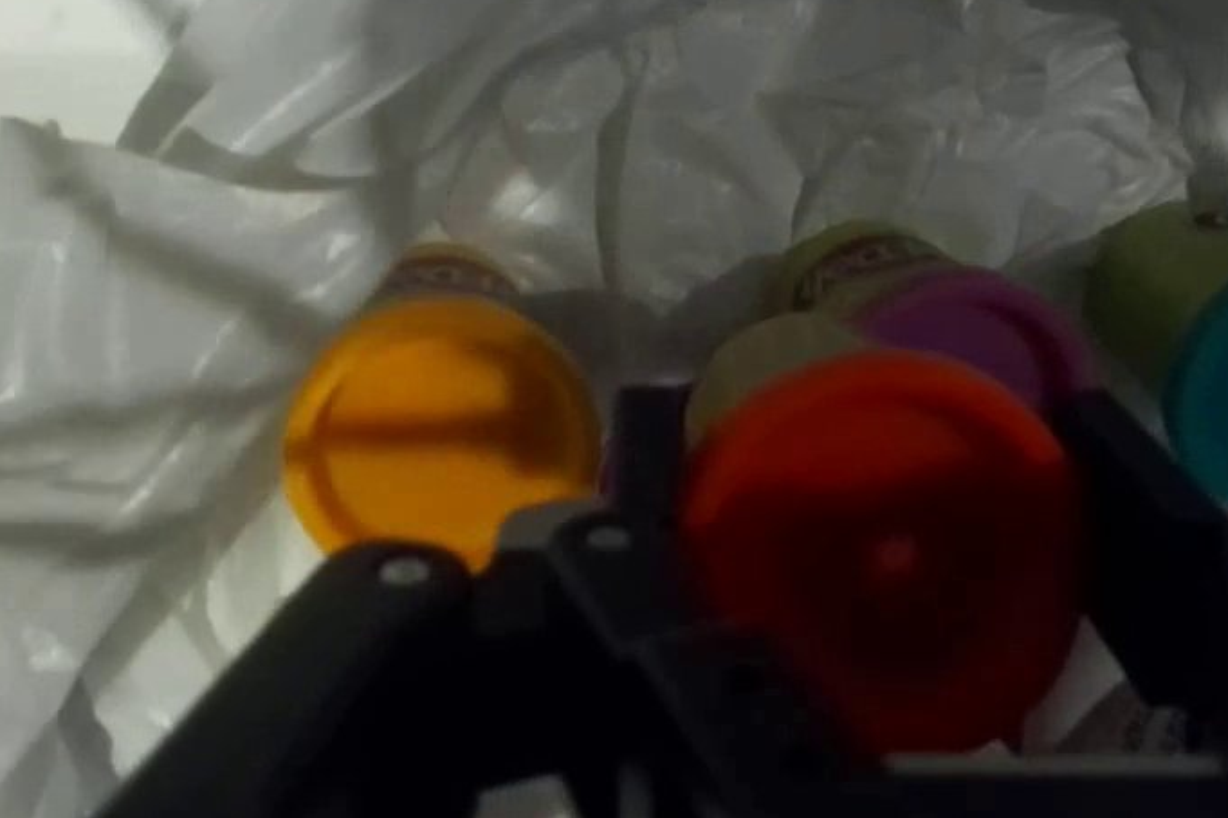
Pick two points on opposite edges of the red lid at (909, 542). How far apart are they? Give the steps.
Physical span ≈ 4.9 cm
Edge pixels: (751, 398), (1056, 676)
Apparent span = √((1056 - 751)² + (676 - 398)²) = 413 px
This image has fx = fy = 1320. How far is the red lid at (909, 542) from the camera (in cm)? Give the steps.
Distance from the camera = focal length × physical span / apparent span = 1320 × 4.9 / 413 = 15.7 cm
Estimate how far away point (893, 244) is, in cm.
24.8
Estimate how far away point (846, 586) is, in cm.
15.9
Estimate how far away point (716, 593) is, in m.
0.156
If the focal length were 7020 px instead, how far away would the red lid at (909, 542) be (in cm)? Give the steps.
Distance from the camera = focal length × physical span / apparent span = 7020 × 4.9 / 413 = 83.3 cm
